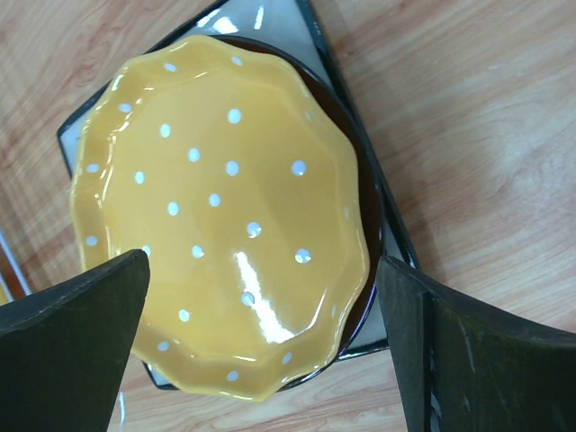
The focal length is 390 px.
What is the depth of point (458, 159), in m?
0.20
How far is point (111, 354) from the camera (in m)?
0.12
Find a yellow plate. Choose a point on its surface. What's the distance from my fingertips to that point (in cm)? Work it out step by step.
Where the fingertips would meet: pixel (260, 260), depth: about 14.9 cm
Yellow plate: pixel (214, 180), depth: about 21.4 cm
Ahead = object depth - fingertip depth = 21.4 - 14.9 = 6.5 cm
Right of the fingertips: about -2.8 cm
Down from the fingertips: about -3.6 cm
Total distance = sqrt(ahead^2 + right^2 + down^2) = sqrt(6.5^2 + (-2.8)^2 + (-3.6)^2) = 7.9 cm
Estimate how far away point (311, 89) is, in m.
0.18
